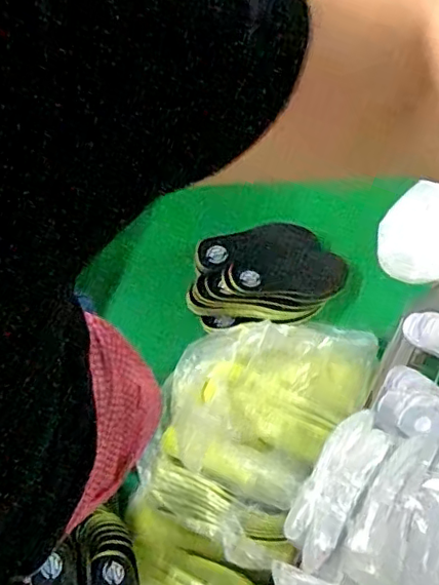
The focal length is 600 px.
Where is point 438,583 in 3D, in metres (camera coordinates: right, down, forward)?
(0.187, 0.248, 0.513)

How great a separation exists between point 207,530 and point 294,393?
0.295m

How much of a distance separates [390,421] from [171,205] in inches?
25.58

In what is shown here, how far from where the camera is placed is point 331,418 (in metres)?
1.094

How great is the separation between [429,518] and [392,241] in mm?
496

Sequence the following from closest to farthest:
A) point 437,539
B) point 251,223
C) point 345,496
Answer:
1. point 437,539
2. point 345,496
3. point 251,223

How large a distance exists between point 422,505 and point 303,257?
0.781m

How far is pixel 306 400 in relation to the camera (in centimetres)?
108.8

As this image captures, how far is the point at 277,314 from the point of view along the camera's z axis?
4.031 feet

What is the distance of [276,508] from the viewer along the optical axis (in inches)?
40.73

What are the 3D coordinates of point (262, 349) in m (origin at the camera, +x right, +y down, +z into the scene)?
(0.078, 0.105, 1.107)

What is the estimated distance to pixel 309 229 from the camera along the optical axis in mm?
1275

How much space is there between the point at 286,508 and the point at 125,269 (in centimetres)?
59.9

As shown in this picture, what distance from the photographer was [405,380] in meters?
1.002

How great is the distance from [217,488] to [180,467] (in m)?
0.081

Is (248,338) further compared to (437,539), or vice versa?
(248,338)

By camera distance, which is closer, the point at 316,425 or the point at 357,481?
the point at 357,481

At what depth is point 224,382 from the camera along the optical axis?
108.8 centimetres

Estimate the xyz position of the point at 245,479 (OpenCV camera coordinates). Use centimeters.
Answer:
(4.7, 33.4, 106.3)

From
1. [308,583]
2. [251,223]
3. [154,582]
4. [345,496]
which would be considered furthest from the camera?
[251,223]

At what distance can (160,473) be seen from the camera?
1.122 meters

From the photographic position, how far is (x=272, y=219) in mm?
1288

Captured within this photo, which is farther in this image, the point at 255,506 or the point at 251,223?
the point at 251,223
